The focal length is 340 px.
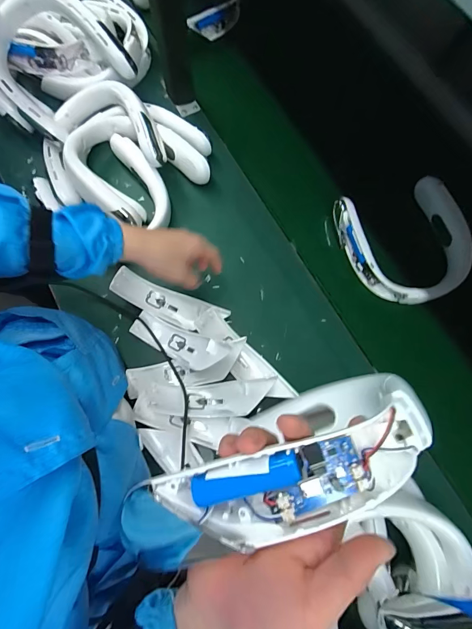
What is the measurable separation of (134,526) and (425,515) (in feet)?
1.034

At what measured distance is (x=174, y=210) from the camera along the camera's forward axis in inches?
23.74

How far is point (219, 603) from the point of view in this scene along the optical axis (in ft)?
0.636

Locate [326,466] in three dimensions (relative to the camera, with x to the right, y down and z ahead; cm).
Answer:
(5.2, 8.8, 20.4)

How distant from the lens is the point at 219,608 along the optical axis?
0.634ft

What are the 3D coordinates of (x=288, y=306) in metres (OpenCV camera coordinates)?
(0.086, -0.015, 0.562)

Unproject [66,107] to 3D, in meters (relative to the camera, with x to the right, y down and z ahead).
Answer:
(-0.307, -0.375, 0.595)

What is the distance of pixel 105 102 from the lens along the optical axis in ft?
1.940

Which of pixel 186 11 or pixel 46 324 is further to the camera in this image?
pixel 186 11

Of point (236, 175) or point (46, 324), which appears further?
point (236, 175)

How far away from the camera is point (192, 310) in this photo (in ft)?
1.787

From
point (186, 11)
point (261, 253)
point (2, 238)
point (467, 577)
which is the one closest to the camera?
point (2, 238)

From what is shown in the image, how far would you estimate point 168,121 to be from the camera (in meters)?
0.583

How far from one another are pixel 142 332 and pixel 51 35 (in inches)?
23.55

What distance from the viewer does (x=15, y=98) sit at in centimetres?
52.7

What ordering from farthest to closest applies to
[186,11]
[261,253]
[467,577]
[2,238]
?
[186,11] > [261,253] > [467,577] > [2,238]

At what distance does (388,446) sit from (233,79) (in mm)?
767

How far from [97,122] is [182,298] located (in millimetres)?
357

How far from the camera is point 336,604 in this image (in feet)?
0.577

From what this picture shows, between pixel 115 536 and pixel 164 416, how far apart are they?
17.7 centimetres

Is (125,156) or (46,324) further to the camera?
(125,156)

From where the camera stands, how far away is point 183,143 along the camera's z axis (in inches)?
22.66

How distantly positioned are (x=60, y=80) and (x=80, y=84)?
1.49 inches
